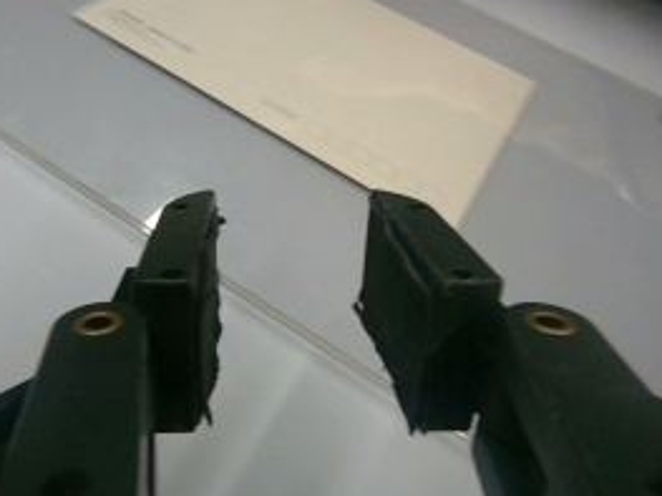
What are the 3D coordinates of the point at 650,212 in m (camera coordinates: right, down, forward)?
(0.135, -0.015, 0.253)

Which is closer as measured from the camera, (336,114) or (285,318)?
(285,318)

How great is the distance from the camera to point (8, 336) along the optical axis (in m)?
0.135

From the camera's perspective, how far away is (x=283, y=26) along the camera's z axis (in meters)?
0.265

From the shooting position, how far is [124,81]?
211 millimetres

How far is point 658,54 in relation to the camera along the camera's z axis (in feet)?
1.183

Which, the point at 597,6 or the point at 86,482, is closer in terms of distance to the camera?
the point at 86,482

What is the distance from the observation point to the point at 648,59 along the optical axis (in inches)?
13.89

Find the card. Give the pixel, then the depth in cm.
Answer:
(315, 66), 25.2 cm

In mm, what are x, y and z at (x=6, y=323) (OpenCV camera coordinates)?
(-88, 20, 137)

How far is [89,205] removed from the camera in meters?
0.170

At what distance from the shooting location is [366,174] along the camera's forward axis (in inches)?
8.47

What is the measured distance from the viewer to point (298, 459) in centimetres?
13.9

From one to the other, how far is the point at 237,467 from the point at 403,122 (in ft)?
0.539

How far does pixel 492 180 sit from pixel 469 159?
13mm

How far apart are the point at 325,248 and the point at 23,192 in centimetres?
10.1

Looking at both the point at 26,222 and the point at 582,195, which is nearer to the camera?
the point at 26,222

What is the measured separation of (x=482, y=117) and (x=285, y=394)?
172mm
